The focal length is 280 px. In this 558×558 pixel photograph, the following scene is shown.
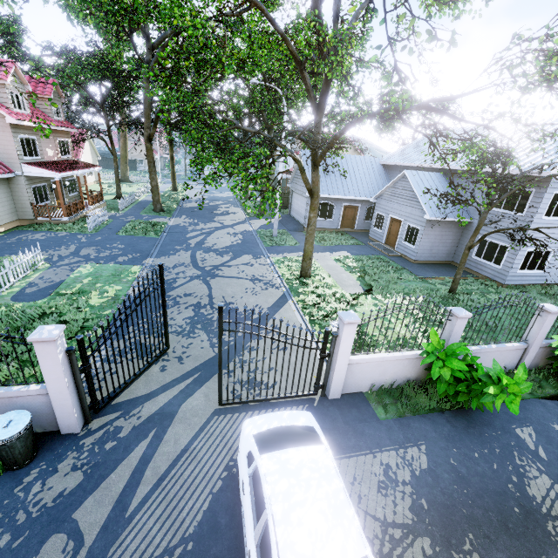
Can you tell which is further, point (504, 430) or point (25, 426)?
point (504, 430)

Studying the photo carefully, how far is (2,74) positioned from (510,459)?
28.1 m

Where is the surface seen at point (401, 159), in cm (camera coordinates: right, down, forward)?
(1044, -1014, 2378)

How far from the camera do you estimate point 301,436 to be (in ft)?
17.6

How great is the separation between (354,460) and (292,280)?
961 cm

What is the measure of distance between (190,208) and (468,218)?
25.0 metres

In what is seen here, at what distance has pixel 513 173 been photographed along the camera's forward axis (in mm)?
14648

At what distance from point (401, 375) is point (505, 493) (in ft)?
10.0

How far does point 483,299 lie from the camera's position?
14.0 meters

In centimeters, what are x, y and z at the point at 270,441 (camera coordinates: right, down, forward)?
(-15, 303, 520)

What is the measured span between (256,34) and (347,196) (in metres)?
13.5

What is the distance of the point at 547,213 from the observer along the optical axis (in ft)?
47.4

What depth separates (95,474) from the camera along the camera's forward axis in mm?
5375

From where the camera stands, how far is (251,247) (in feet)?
64.0

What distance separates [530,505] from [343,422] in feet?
12.5

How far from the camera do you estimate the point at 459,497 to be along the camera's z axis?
560 centimetres

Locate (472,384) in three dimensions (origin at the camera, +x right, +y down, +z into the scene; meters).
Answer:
(5.08, 2.75, 7.30)

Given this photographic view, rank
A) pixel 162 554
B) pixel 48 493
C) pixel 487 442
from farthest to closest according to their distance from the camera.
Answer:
pixel 487 442 > pixel 48 493 > pixel 162 554

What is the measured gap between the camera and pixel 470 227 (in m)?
17.8

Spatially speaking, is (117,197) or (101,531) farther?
(117,197)

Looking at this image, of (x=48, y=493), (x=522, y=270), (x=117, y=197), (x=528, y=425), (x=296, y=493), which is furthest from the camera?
(x=117, y=197)

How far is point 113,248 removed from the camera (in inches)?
647

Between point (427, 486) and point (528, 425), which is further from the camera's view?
point (528, 425)
